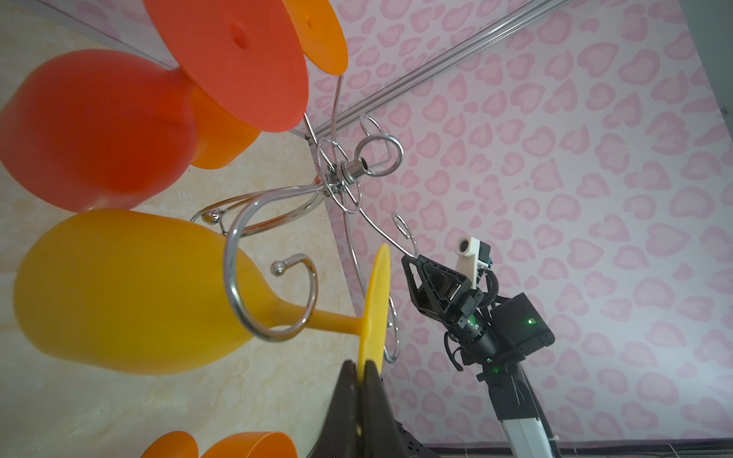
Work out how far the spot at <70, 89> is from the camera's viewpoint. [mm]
Approximately 126 millimetres.

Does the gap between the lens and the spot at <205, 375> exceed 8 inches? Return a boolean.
True

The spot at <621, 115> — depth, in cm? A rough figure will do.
Approximately 60 centimetres.

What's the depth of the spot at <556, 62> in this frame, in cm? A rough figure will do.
Approximately 64 centimetres.

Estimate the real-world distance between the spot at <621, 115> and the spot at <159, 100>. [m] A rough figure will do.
Approximately 0.88 metres.

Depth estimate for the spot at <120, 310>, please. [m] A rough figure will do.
Approximately 0.10 metres.

